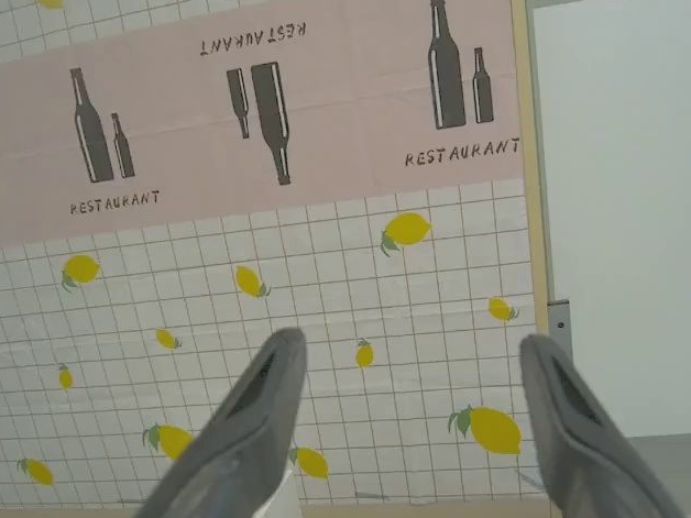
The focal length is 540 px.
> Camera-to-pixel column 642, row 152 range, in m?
0.916
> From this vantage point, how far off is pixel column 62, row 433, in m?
1.119
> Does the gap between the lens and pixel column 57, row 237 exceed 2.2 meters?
No
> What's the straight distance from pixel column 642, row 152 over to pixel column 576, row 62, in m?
0.194
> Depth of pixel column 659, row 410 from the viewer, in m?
0.976
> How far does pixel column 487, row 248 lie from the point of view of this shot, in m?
0.836
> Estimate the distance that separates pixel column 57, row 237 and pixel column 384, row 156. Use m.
0.618
